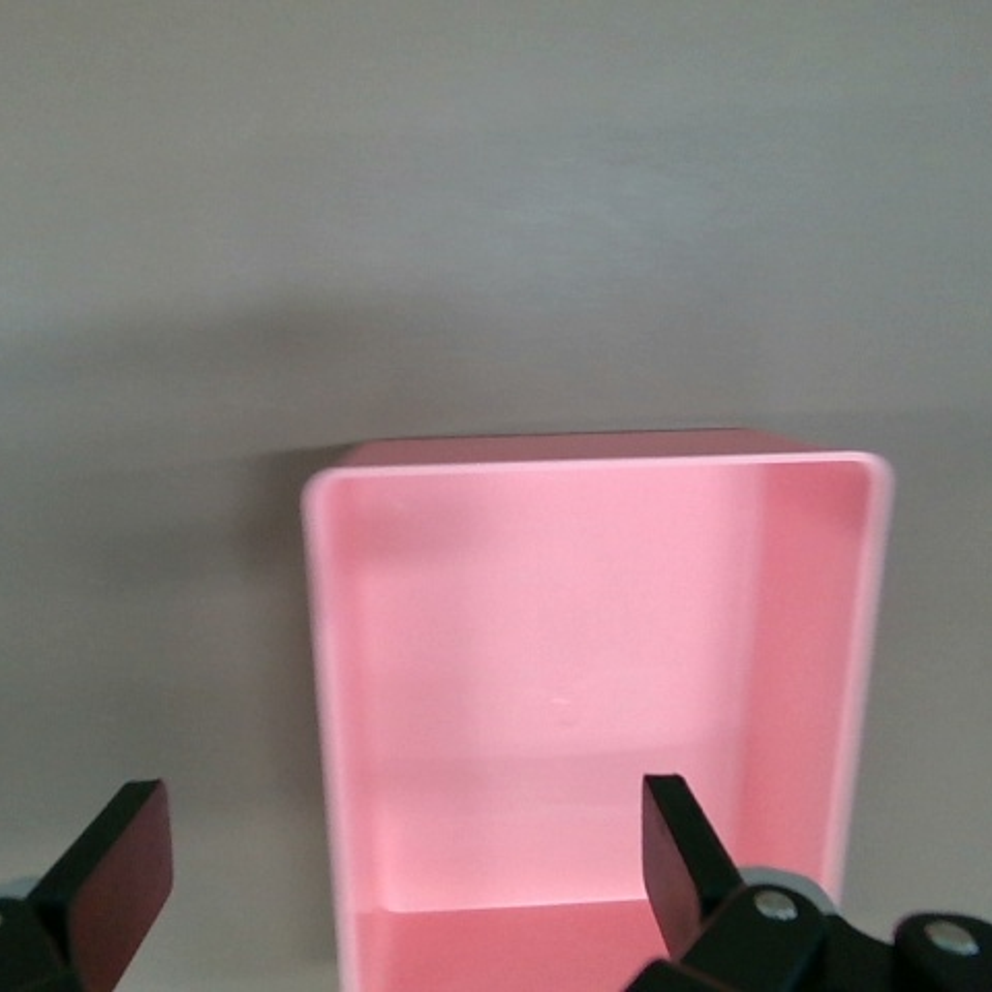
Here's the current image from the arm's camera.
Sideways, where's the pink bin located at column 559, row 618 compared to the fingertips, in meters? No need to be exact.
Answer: right: 0.07 meters
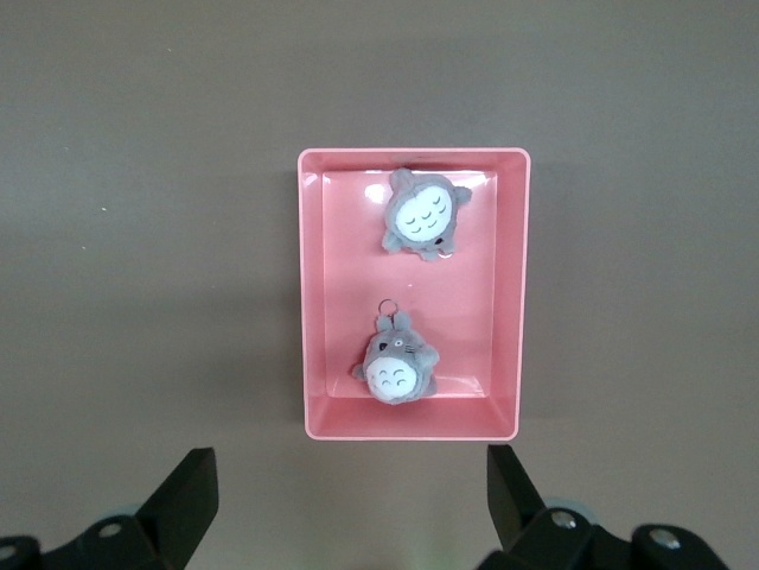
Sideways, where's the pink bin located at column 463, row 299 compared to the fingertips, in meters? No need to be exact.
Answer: right: 0.12 meters
